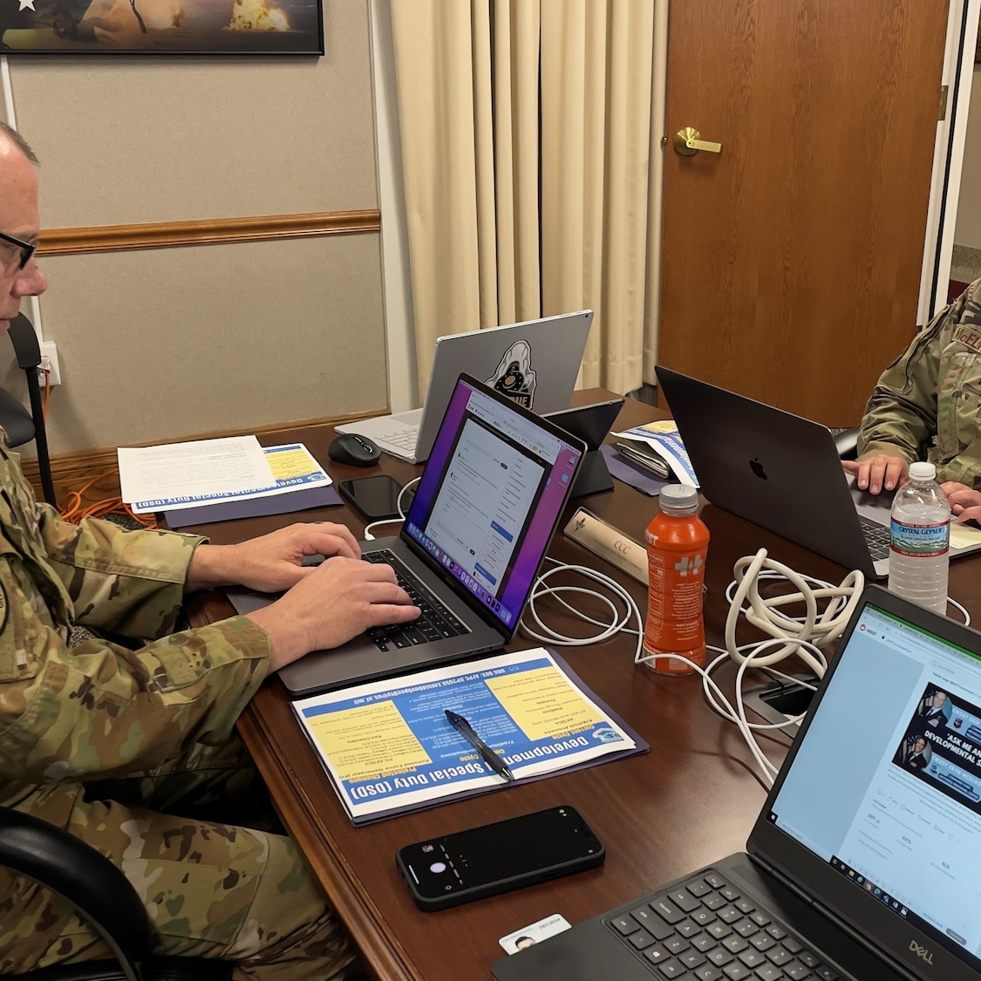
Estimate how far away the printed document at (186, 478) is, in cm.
190.9
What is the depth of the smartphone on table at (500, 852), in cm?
97.9
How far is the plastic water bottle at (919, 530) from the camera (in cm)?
134.4
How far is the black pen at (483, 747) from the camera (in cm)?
114.0
